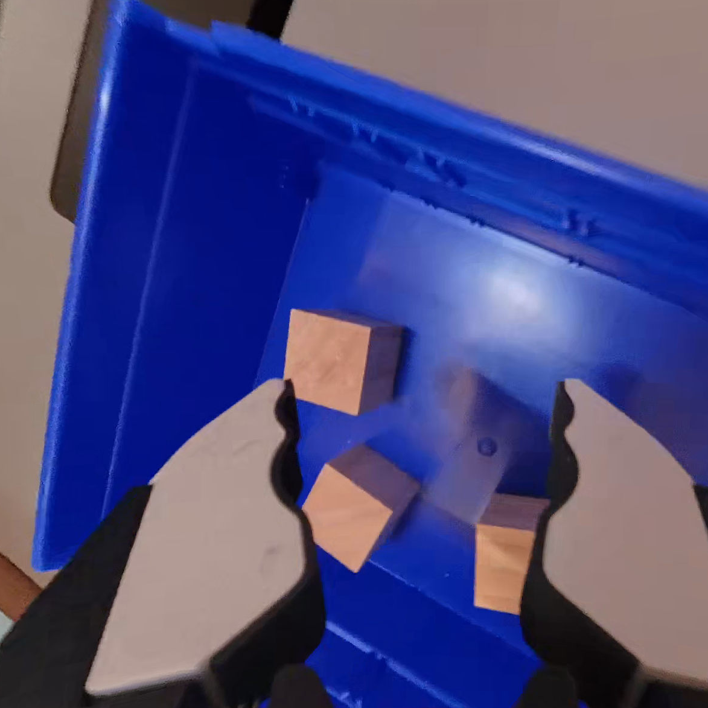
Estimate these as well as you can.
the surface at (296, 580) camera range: 2.7 in.
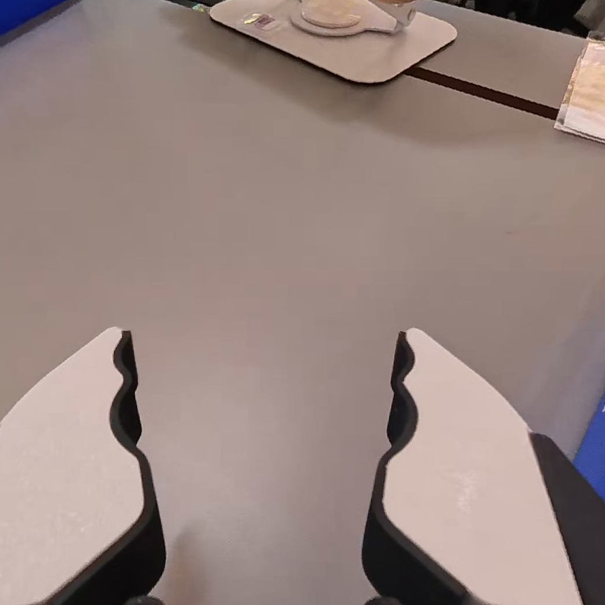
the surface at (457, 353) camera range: 10.4 in.
